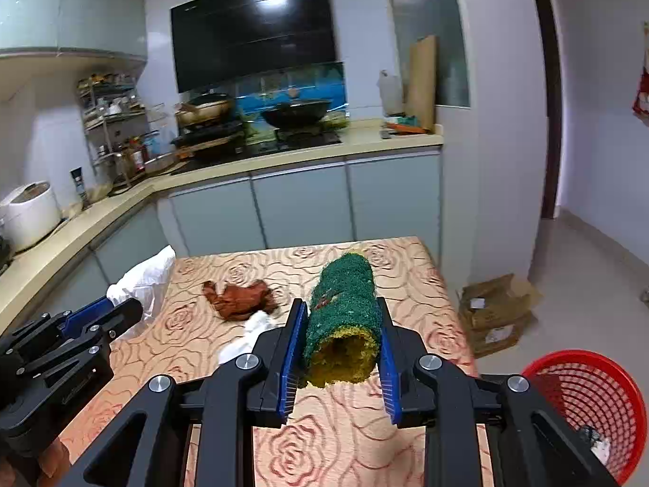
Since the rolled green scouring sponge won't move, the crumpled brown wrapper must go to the right in the image to meet it.
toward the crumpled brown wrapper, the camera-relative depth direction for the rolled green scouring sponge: farther
